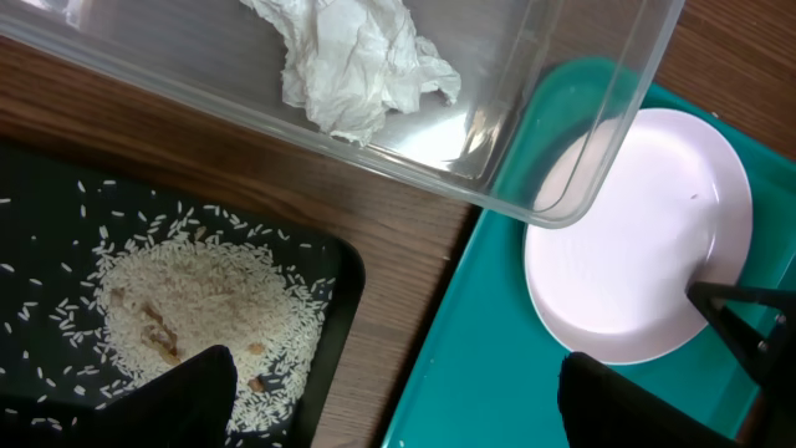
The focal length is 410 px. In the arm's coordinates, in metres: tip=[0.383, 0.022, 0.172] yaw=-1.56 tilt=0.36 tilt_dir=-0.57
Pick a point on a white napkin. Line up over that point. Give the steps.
White napkin: pixel (363, 66)
Where the gripper would land: (342, 234)
Offset right in the image ≈ 0.009 m
Offset up in the image ≈ 0.097 m
Image right, in the arm's axes = (cos(yaw), sin(yaw)) = (cos(-1.56), sin(-1.56)) = (0.011, -1.000)
Image up, in the arm's axes = (-sin(yaw), cos(yaw)) = (1.000, 0.011)
Move = offset right · image right + offset up · image up = 0.009 · (0.011, -1.000) + 0.097 · (1.000, 0.011) = (0.097, -0.008) m
Goal = tip + move = (0.383, 0.022) + (0.097, -0.008) = (0.480, 0.014) m
Distance to move = √(0.097² + (-0.008)²) = 0.097 m
Lined up already (within 0.02 m)? 0.097 ≥ 0.02, so no
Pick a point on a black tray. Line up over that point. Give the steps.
Black tray: pixel (40, 215)
Where the gripper would land: (342, 234)
Offset right in the image ≈ -0.170 m
Offset up in the image ≈ 0.015 m
Image right, in the arm's axes = (cos(yaw), sin(yaw)) = (cos(-1.56), sin(-1.56)) = (0.011, -1.000)
Image up, in the arm's axes = (-sin(yaw), cos(yaw)) = (1.000, 0.011)
Move = offset right · image right + offset up · image up = -0.170 · (0.011, -1.000) + 0.015 · (1.000, 0.011) = (0.013, 0.170) m
Goal = tip + move = (0.383, 0.022) + (0.013, 0.170) = (0.396, 0.192) m
Distance to move = √(0.013² + 0.170²) = 0.170 m
Lined up already (within 0.02 m)? 0.170 ≥ 0.02, so no
